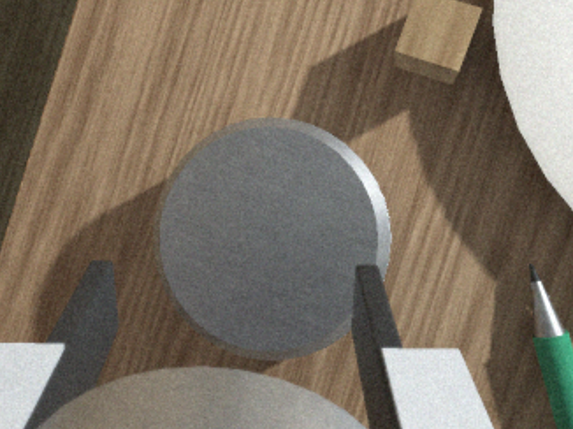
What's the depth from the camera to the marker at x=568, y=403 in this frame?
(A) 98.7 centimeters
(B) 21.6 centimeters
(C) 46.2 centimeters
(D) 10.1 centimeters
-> B
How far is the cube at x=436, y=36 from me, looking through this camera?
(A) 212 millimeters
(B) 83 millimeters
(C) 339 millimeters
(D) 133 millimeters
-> A
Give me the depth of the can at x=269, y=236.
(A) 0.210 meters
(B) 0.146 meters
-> A
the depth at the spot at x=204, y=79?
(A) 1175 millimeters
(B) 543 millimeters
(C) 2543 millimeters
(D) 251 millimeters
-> D
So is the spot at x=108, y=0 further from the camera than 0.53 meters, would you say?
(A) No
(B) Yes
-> A
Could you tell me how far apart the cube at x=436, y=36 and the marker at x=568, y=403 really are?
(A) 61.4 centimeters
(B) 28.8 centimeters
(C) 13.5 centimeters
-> C
